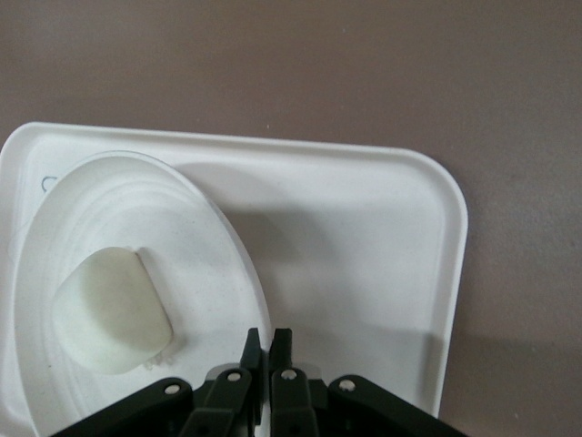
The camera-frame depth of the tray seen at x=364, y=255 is 180 millimetres.
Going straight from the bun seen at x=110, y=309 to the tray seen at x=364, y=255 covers 131 millimetres.
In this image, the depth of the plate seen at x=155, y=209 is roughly 194 millimetres.
